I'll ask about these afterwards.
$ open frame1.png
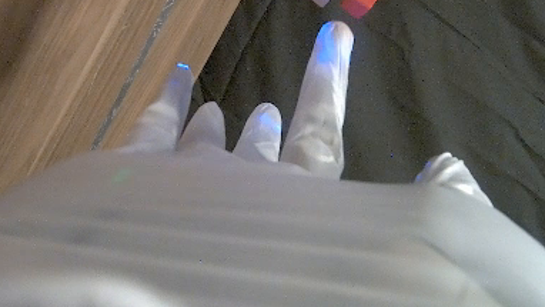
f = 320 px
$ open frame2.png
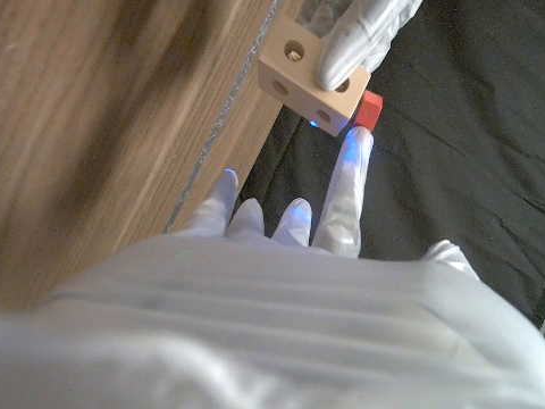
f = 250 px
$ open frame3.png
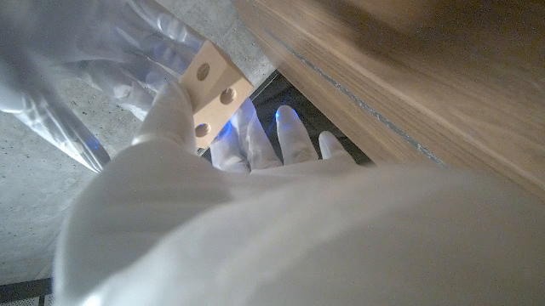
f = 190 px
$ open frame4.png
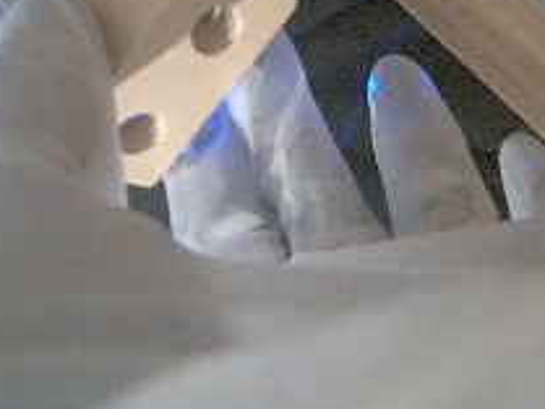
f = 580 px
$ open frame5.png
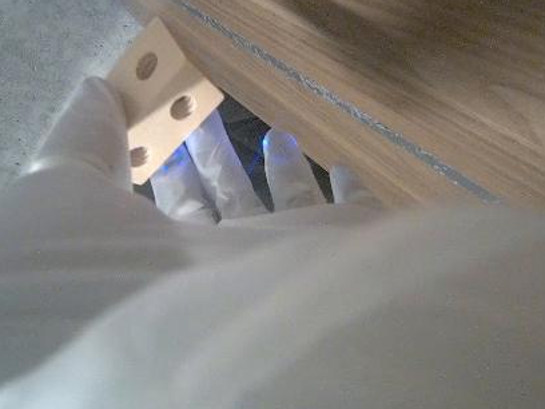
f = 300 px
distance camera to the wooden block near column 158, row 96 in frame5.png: 11 centimetres
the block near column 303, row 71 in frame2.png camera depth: 14 centimetres
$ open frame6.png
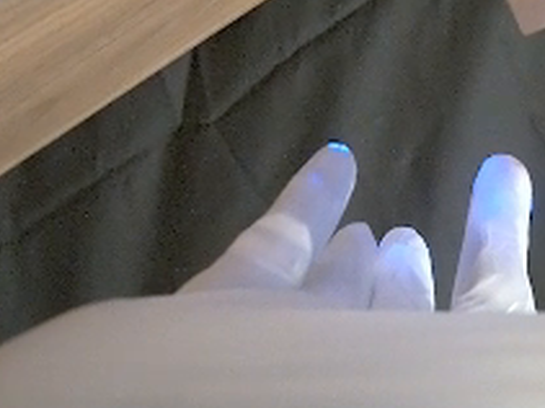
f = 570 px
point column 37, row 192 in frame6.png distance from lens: 64 centimetres
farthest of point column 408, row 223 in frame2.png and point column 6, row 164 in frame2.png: point column 408, row 223 in frame2.png
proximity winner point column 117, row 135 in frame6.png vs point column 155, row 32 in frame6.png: point column 155, row 32 in frame6.png
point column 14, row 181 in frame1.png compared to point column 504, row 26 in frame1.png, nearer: point column 14, row 181 in frame1.png
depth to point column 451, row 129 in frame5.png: 19 centimetres
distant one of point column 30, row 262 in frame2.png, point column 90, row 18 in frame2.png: point column 30, row 262 in frame2.png
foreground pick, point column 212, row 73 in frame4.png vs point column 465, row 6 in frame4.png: point column 212, row 73 in frame4.png
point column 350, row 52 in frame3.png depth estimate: 23 centimetres
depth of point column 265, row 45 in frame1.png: 62 centimetres
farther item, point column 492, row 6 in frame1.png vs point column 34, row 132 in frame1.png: point column 492, row 6 in frame1.png
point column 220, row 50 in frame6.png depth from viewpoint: 61 centimetres
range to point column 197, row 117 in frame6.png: 62 centimetres
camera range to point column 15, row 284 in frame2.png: 21 centimetres
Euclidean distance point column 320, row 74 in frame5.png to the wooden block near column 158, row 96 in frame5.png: 18 centimetres
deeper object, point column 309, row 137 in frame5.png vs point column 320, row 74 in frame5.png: point column 309, row 137 in frame5.png
